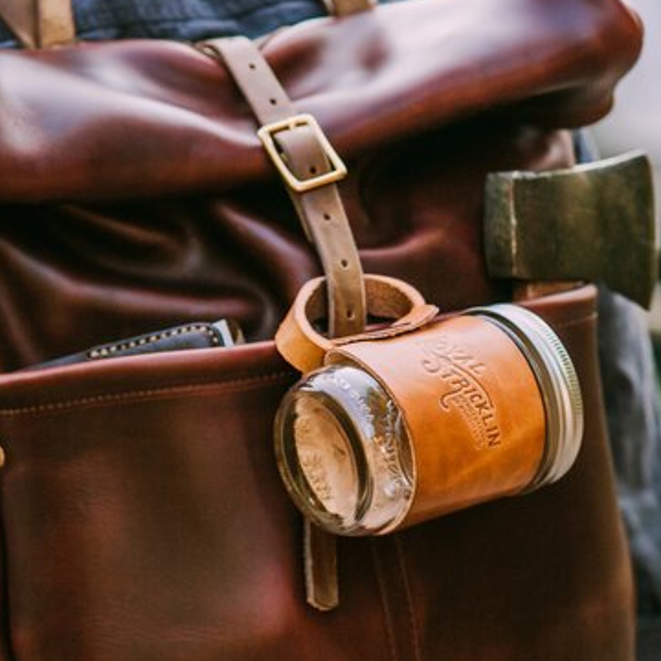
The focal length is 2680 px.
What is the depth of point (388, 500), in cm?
103.5
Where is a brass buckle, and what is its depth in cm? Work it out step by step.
Pixel: (287, 168)
Endpoints: (270, 123), (333, 182)
Size in pixels = √((333 − 270)² + (182 − 123)²) = 86 px
True size ≈ 3.5 cm
Distance from the camera = focal length × true size ÷ size in pixels = 2680 × 3.5 ÷ 86 = 109.1 cm
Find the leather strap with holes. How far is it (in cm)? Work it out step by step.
Pixel: (322, 230)
Endpoints: (250, 43), (338, 599)
Size in pixels = √((338 − 250)² + (599 − 43)²) = 563 px
True size ≈ 23.0 cm
Distance from the camera = focal length × true size ÷ size in pixels = 2680 × 23.0 ÷ 563 = 109.5 cm
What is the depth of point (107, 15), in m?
1.158
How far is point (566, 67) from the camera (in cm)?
113.1
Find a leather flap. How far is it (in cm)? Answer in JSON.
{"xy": [204, 116], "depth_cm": 109.5}
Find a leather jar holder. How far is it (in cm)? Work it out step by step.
Pixel: (423, 412)
Endpoints: (276, 430), (581, 393)
Size in pixels = √((581 − 276)² + (430 − 393)²) = 307 px
True size ≈ 12.0 cm
Distance from the camera = focal length × true size ÷ size in pixels = 2680 × 12.0 ÷ 307 = 104.8 cm
